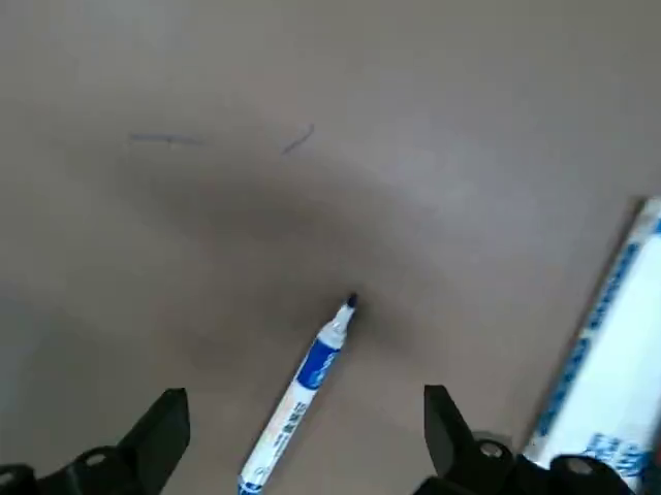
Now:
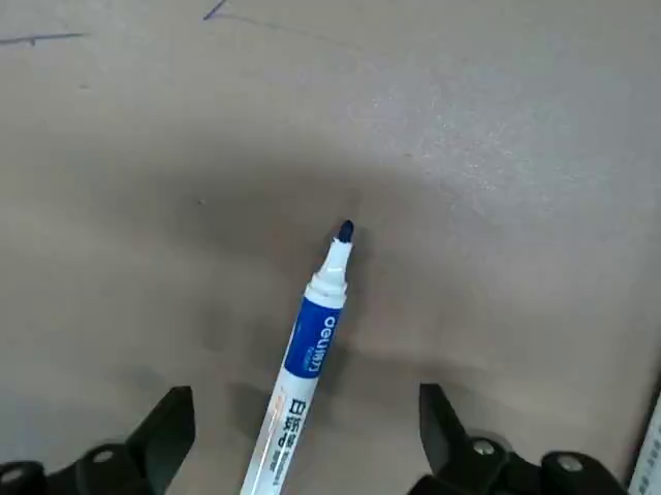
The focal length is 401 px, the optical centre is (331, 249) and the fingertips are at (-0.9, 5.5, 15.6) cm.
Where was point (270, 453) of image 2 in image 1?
[274, 435]
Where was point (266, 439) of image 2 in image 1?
[274, 427]
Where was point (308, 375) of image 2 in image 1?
[311, 387]
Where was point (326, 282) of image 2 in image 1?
[333, 330]
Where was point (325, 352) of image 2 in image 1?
[325, 374]
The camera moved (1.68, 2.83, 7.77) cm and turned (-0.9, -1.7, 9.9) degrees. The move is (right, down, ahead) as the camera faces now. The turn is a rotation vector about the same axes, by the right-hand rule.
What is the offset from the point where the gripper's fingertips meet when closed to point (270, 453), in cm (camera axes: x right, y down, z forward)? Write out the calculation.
In image 1: (274, 435)
Lens distortion: small
Corrected for the turn = (274, 435) rotated by (0.9, 1.7, -9.9) degrees = (318, 433)
Shift in x = 318 - 270 = 48 px
Pixels from centre = 318 - 331 = -13 px
Depth = (focal length * move right - pixels from centre * move ahead) / shift = (401 * 1.68 - (-13) * 7.77) / 48 = (673.68 - (-101.01)) / 48 = 774.69 / 48 = 16.1 cm
Right of the camera = (x - centre x) * depth / focal length = (270 - 331) * 16.1 / 401 = -2.4 cm
Down from the camera = (y - centre y) * depth / focal length = (453 - 249) * 16.1 / 401 = 8.2 cm
From the fingertips = (right, down, depth) - fingertips = (-2.4, 8.2, 16.1) - (-0.9, 5.5, 15.6) = (-1.5, 2.7, 0.5) cm
Would the fingertips close on that exact spot? no
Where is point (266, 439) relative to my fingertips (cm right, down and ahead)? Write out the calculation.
In image 1: (274, 427)
Lens distortion: small
Corrected for the turn = (274, 427) rotated by (0.9, 1.7, -9.9) degrees = (317, 425)
Shift in x = 317 - 266 = 51 px
Pixels from centre = 317 - 331 = -14 px
Depth = (focal length * move right - pixels from centre * move ahead) / shift = (401 * 1.68 - (-14) * 7.77) / 51 = (673.68 - (-108.78)) / 51 = 782.46 / 51 = 15.3 cm
Right of the camera = (x - centre x) * depth / focal length = (266 - 331) * 15.3 / 401 = -2.5 cm
Down from the camera = (y - centre y) * depth / focal length = (439 - 249) * 15.3 / 401 = 7.2 cm
From the fingertips = (right, down, depth) - fingertips = (-2.5, 7.2, 15.3) - (-0.9, 5.5, 15.6) = (-1.6, 1.7, -0.3) cm
Would the fingertips close on that exact spot? no
